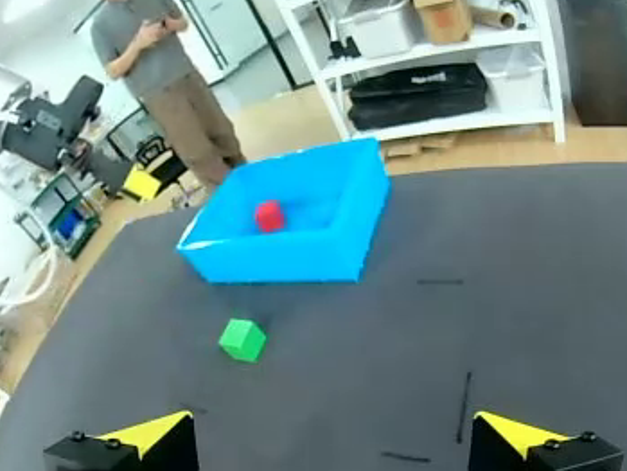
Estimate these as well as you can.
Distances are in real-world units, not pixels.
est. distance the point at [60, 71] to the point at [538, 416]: 500.6 centimetres
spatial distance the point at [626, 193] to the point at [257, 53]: 382.0 centimetres
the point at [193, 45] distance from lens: 358.8 centimetres
